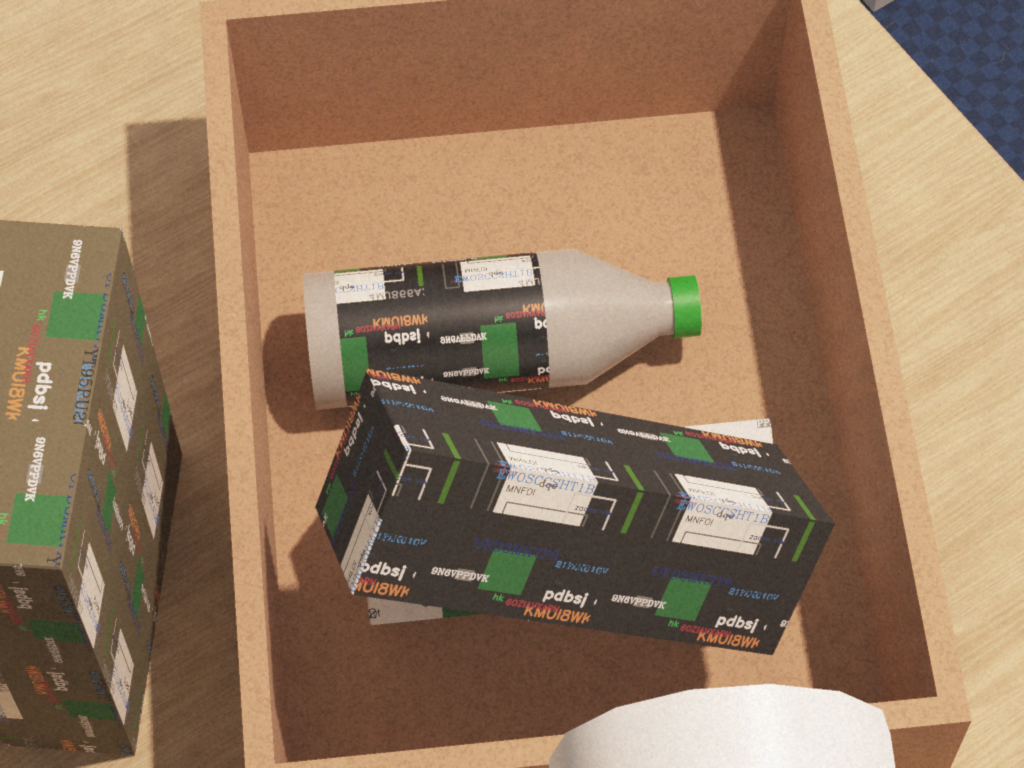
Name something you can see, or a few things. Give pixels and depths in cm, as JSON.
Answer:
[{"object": "bottle", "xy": [487, 321], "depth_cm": 120.0}]

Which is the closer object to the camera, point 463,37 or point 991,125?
point 463,37

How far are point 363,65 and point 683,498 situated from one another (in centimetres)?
34.2

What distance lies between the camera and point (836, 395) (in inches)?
48.32

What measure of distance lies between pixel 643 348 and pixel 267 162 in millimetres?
222

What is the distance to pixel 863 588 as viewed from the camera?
3.949 ft

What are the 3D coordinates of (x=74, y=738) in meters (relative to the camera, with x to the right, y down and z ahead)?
(-0.199, 0.161, 1.154)

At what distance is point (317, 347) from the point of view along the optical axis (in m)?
1.197

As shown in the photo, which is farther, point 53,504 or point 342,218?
point 342,218

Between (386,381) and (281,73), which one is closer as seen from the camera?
(386,381)

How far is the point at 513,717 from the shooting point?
1175 mm

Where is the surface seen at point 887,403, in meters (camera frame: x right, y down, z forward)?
(0.166, 0.009, 1.119)

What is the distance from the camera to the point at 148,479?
1153mm

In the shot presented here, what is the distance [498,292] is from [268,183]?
0.562ft

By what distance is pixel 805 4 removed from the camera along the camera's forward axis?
1219mm

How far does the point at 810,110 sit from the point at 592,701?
0.303m

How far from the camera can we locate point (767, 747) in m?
0.540

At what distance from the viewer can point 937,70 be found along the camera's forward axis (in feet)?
8.015
